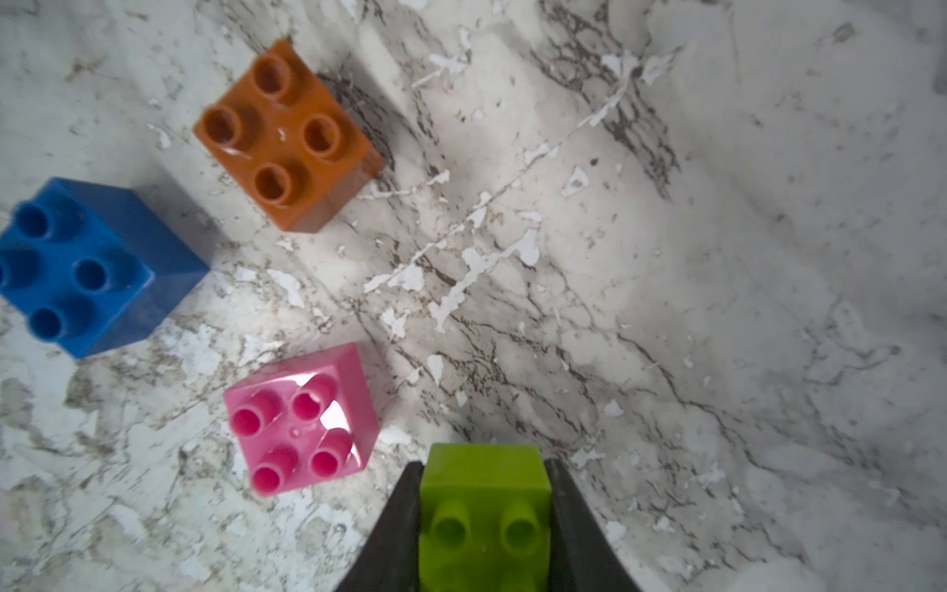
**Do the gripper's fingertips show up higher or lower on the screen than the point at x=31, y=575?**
higher

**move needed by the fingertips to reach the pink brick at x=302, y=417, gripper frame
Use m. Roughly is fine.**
left by 0.05 meters, up by 0.02 meters, forward by 0.00 meters

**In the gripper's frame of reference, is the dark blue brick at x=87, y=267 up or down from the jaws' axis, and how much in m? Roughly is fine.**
up by 0.06 meters

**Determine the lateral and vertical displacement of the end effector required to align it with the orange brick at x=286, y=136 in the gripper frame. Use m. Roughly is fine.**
left by 0.05 meters, up by 0.08 meters

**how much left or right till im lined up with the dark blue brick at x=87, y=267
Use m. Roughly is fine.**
left by 0.10 meters

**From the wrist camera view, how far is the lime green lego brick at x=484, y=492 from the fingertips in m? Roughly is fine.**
0.02 meters

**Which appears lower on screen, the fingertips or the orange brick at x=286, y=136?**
the fingertips

